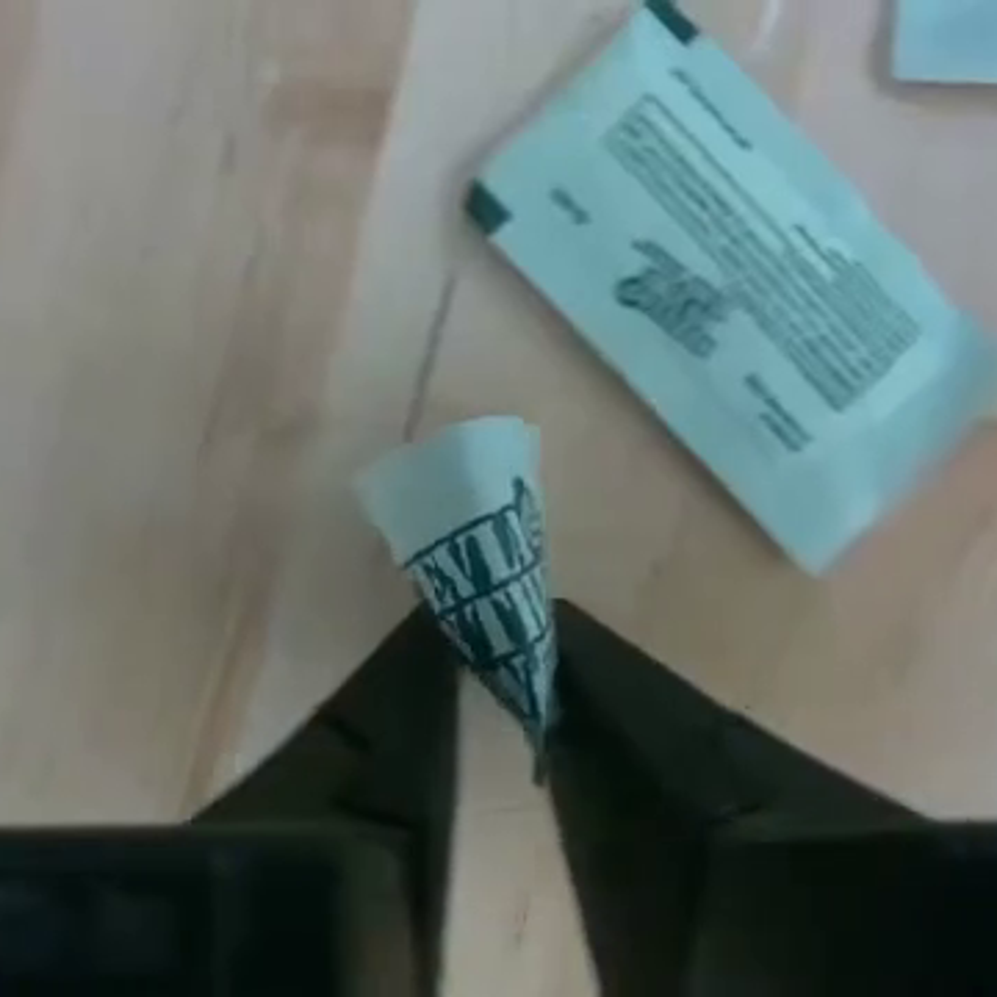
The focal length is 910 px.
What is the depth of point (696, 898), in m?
0.063
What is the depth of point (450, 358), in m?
0.110
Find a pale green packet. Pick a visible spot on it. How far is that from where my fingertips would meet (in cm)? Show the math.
Where the fingertips would meet: pixel (513, 654), depth ≈ 10.9 cm
Pale green packet: pixel (677, 220), depth ≈ 10.8 cm
Ahead = object depth − fingertip depth = 10.8 − 10.9 = -0.1 cm
Right of the fingertips ≈ 2.0 cm
Down from the fingertips ≈ -5.2 cm
Distance = √(ahead² + right² + down²) = √((-0.1)² + 2.0² + (-5.2)²) = 5.6 cm
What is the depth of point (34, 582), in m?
0.114
